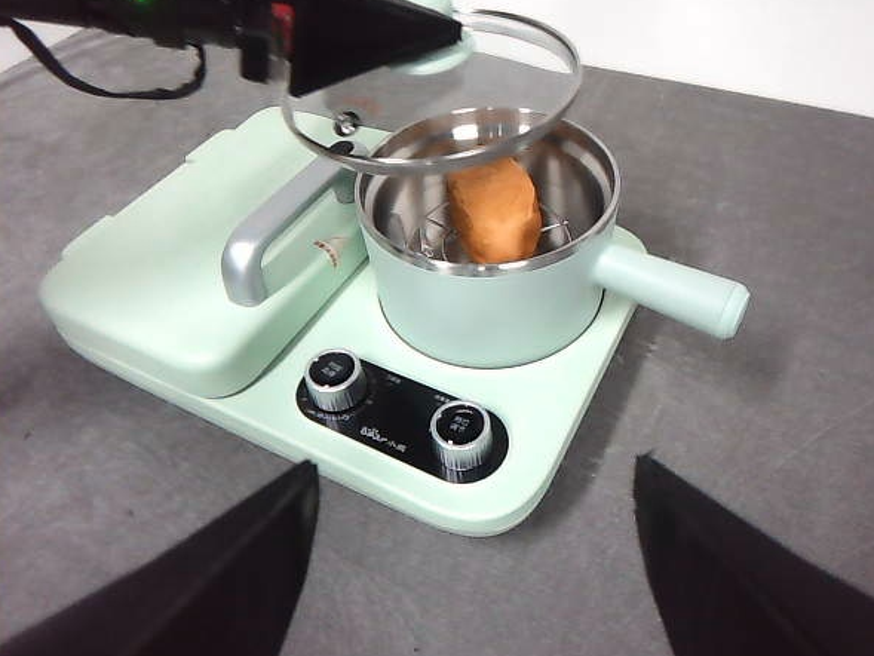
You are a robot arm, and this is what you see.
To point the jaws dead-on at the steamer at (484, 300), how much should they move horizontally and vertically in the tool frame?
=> You'd move 0.6 cm right and 4.9 cm down.
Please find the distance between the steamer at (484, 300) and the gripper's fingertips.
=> 24.3 cm away.
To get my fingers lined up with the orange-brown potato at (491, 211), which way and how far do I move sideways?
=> 1.0 cm right.
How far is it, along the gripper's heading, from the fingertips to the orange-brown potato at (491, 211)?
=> 27.8 cm along the approach axis.
